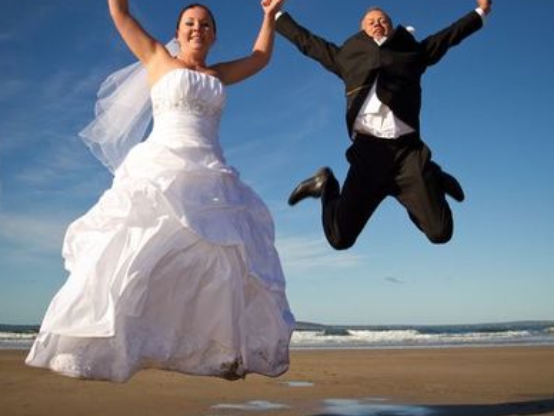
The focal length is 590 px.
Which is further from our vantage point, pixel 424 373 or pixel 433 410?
pixel 424 373

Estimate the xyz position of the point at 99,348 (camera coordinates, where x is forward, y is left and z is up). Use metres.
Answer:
(4.11, 1.22, -0.96)

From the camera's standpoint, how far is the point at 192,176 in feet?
15.0

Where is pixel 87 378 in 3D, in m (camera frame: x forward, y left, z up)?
(4.14, 1.31, -1.17)

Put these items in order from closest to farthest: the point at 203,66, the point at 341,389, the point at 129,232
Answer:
the point at 129,232, the point at 203,66, the point at 341,389

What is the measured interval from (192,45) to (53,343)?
2.83 m

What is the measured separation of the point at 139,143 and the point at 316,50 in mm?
2405

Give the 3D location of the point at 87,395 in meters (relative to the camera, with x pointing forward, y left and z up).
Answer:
(7.11, 2.24, -2.21)

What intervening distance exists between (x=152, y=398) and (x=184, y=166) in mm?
3628

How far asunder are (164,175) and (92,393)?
3.95m

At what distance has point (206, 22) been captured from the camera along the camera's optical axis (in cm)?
543

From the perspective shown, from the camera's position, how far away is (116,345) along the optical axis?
4103 millimetres

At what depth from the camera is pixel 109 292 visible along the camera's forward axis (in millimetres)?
4099

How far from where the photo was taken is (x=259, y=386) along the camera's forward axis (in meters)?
8.33

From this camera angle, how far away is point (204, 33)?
5.41 metres

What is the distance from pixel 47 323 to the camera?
13.5 feet

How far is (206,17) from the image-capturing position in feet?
17.8

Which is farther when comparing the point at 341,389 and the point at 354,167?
the point at 341,389

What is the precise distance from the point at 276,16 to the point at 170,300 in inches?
139

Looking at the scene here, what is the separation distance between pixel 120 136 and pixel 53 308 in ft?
6.87

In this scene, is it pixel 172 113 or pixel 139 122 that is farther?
pixel 139 122

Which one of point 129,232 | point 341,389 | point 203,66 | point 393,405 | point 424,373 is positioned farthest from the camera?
point 424,373

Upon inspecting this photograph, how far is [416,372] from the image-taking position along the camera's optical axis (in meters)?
10.4
